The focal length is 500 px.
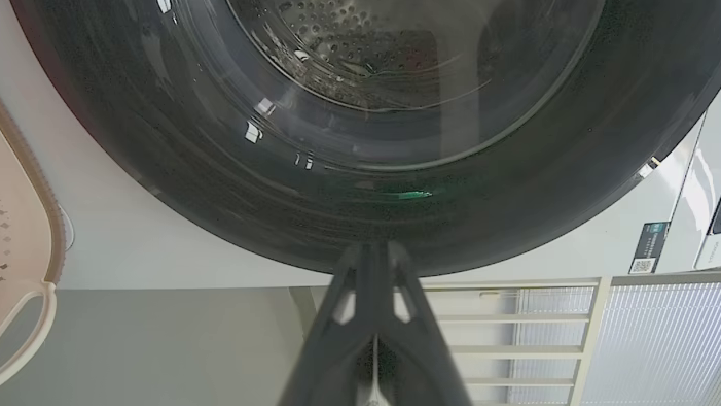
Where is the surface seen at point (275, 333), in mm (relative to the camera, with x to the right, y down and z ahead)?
(-263, 415, 1580)

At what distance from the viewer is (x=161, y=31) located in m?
0.373

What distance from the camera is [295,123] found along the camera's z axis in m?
0.437

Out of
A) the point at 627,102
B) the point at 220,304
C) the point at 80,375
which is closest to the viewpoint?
the point at 627,102

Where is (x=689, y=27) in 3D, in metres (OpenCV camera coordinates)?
(0.214, -0.114, 0.314)

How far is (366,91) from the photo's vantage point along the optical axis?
0.425 m

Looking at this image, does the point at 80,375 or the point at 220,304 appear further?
the point at 220,304

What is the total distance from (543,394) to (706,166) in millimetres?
2022

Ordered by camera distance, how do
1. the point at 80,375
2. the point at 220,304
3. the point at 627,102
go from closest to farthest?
the point at 627,102, the point at 80,375, the point at 220,304

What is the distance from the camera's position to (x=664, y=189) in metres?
0.436

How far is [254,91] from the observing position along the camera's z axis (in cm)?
42.9

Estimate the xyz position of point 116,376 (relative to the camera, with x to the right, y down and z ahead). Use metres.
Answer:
(-0.387, 0.278, 0.799)

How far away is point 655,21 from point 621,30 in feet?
0.068

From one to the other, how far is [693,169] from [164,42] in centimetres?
44.7

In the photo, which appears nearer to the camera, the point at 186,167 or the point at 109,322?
the point at 186,167

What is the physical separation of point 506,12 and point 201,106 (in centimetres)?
24.6

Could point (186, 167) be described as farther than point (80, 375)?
No

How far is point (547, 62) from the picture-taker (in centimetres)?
37.1

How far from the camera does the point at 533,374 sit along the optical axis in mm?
2076

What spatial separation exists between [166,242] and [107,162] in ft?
0.333

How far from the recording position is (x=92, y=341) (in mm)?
747

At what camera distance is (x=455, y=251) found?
16.84 inches

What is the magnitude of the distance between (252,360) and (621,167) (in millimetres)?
1207
